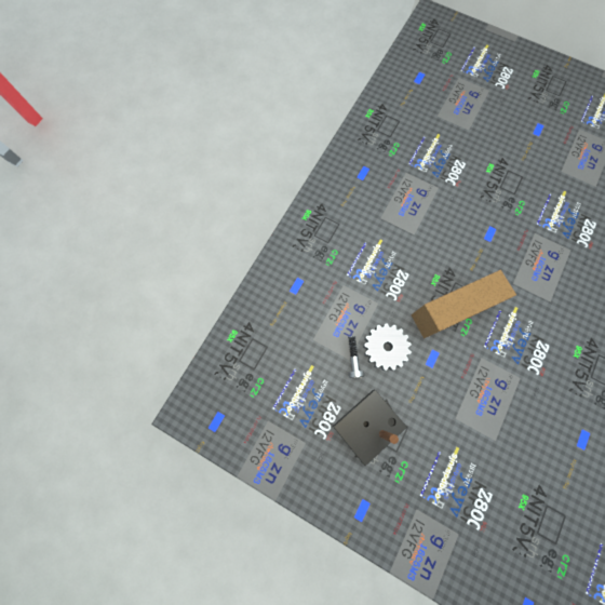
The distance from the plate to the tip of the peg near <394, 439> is 51 millimetres.
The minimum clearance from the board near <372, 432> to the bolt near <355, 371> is 19 millimetres.
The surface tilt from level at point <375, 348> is 0°.
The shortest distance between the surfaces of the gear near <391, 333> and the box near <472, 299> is 21 millimetres.
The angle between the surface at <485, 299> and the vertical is 90°.
